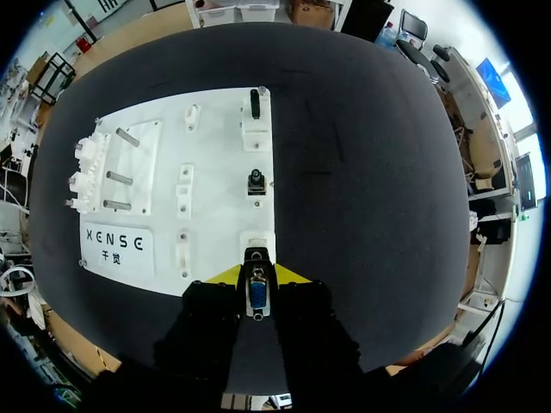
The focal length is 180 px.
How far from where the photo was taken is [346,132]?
20.9 cm

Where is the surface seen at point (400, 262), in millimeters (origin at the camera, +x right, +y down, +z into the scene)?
(189, 86, 191)

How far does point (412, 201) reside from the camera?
20.3 centimetres

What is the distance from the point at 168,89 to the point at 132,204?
0.175m

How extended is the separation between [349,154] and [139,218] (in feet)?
0.872

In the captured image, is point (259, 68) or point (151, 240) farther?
point (259, 68)

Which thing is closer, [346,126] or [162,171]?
[162,171]

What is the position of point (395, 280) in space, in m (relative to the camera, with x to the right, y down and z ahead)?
(0.182, 0.111, 0.188)

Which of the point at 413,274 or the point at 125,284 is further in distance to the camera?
the point at 413,274

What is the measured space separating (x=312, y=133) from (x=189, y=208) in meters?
0.166

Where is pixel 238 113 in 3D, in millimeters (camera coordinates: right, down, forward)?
(-31, -104, 196)

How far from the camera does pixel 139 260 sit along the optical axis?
16.9 centimetres

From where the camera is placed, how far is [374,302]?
184mm

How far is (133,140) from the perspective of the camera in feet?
0.553

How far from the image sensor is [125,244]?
17.0 centimetres

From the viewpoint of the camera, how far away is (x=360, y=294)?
18.5cm

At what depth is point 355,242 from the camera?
0.193 metres

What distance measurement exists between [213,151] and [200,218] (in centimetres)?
7.4

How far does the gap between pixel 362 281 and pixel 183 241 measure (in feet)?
0.707

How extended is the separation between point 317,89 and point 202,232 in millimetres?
239

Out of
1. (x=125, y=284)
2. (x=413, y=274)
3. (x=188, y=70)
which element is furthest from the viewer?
(x=188, y=70)

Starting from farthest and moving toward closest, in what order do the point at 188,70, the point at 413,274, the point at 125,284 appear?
the point at 188,70 > the point at 413,274 > the point at 125,284

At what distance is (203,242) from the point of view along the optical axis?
0.178 metres
